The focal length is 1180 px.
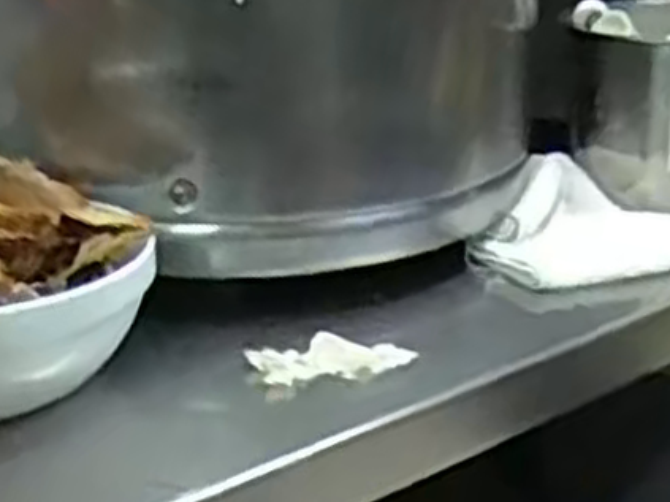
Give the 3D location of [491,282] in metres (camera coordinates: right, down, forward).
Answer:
(0.094, 0.019, 0.704)

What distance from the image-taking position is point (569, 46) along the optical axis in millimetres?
775

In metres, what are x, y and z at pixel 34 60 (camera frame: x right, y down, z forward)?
(-0.172, -0.108, 0.685)

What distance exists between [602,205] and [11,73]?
0.38 metres

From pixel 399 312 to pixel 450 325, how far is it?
3.1 cm

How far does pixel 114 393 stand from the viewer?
0.60m

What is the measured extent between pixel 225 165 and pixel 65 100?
4.26 inches

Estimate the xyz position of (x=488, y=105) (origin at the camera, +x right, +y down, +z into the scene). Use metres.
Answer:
(0.104, -0.099, 0.802)

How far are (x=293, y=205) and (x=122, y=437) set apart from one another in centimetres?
16.4

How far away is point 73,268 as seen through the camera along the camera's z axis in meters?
0.54

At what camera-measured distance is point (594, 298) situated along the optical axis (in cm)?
69.0

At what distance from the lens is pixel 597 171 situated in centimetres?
81.7

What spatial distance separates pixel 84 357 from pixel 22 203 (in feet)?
0.32

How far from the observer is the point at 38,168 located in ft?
2.02

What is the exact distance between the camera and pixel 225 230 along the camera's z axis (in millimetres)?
633

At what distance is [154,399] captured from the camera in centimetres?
62.6

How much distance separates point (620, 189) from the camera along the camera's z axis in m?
0.81
